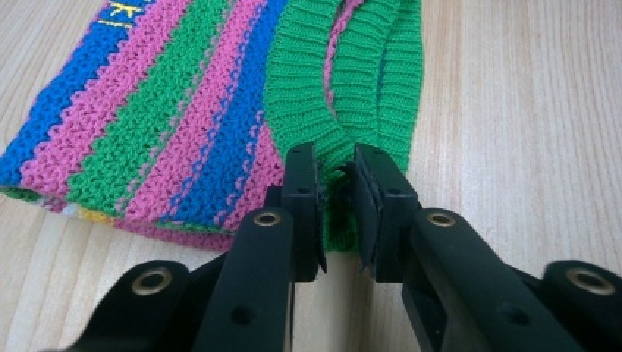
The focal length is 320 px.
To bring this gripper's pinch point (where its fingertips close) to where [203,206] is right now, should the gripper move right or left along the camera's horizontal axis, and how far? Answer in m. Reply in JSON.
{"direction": "left", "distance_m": 0.045}

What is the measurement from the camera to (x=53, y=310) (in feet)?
0.368

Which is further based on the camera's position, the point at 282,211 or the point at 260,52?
the point at 260,52

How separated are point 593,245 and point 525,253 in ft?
0.069

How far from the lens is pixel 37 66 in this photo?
165 mm

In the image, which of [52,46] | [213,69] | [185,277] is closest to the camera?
[185,277]

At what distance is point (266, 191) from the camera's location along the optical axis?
0.317ft

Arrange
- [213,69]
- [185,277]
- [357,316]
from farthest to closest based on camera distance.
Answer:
1. [213,69]
2. [357,316]
3. [185,277]

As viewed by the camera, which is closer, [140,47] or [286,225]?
[286,225]

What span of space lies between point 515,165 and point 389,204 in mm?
69

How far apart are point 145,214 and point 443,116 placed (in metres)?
0.113

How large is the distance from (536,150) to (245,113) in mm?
108

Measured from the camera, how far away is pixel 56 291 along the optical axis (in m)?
0.115

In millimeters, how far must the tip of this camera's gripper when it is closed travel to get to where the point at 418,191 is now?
29

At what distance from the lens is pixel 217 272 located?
0.070 metres

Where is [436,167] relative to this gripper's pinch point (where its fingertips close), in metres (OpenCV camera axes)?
(0.036, -0.005, 0.005)

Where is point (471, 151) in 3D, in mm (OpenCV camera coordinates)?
(60, -9, 118)

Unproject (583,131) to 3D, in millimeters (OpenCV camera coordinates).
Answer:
(100, -17, 117)

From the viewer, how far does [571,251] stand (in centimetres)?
10.1

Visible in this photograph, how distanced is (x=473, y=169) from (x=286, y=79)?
0.078 metres

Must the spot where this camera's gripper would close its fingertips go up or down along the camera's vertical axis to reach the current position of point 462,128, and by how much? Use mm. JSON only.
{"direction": "up", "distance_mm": 20}

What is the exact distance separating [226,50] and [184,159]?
51mm

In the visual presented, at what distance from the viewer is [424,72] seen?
0.439 feet

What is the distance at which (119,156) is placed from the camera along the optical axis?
0.344 ft

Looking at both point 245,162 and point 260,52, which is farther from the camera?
point 260,52

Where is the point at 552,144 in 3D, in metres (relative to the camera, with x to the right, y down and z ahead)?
(0.088, -0.012, 0.116)

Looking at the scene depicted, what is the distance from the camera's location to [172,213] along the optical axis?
0.102m
